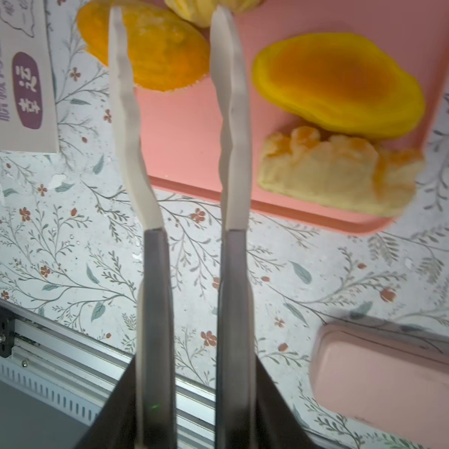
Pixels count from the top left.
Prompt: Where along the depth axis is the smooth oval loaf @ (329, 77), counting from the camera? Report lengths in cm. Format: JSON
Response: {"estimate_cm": 18.0}

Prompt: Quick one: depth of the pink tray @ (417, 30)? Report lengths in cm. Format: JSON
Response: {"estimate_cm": 19.3}

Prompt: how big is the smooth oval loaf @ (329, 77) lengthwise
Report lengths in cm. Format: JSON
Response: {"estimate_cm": 11.7}

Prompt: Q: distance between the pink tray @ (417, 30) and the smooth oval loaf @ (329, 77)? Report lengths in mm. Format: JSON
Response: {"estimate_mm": 86}

